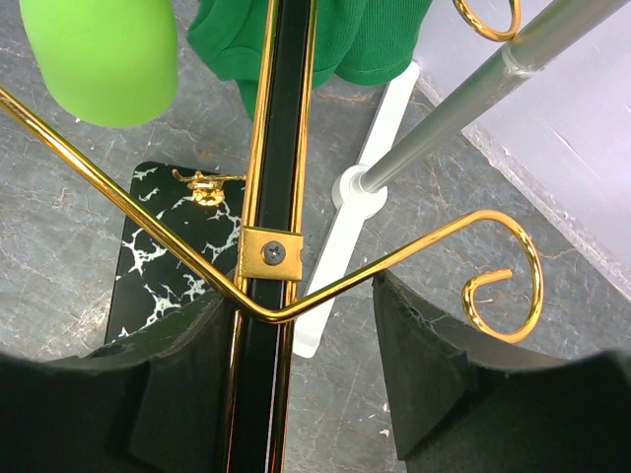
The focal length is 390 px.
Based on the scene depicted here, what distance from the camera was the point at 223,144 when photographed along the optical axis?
0.418 meters

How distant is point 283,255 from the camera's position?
5.74 inches

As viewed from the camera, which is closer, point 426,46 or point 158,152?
point 158,152

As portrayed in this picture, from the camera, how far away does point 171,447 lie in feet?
0.249

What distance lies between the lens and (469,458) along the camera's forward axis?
0.072 metres

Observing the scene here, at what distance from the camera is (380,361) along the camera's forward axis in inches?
16.42

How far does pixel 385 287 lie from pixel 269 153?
71 mm

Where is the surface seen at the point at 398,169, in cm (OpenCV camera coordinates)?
(7.4, -6.0, 34.0)

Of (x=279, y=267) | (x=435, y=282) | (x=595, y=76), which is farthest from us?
(x=435, y=282)

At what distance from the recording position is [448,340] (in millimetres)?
82

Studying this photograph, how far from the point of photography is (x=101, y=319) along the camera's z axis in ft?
1.165

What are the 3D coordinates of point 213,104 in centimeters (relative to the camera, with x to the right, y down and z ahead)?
(-11.2, -14.7, 42.4)

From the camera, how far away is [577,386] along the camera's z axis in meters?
0.043

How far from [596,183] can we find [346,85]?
313mm

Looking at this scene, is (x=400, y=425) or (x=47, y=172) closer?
(x=400, y=425)

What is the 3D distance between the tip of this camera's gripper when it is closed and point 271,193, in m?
0.038

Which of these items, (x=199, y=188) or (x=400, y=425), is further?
(x=199, y=188)

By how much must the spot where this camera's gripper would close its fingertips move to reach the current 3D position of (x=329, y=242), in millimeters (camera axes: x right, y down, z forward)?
(17, -11, 257)

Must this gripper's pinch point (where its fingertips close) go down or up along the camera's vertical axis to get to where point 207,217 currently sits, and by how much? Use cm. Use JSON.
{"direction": "up", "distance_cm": 3.7}

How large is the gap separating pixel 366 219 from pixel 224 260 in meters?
0.163

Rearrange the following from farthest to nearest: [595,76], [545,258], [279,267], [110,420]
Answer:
[545,258] > [595,76] > [279,267] > [110,420]

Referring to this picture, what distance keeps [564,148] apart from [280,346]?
1.436 feet

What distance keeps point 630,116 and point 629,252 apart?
0.670ft

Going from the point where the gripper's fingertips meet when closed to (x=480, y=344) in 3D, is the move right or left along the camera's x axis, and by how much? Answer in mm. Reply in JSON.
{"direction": "right", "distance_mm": 36}

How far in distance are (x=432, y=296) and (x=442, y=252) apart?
0.054m

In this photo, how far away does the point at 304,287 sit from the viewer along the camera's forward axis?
16.11 inches

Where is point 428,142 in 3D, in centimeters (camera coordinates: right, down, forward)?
(8.4, -7.1, 28.7)
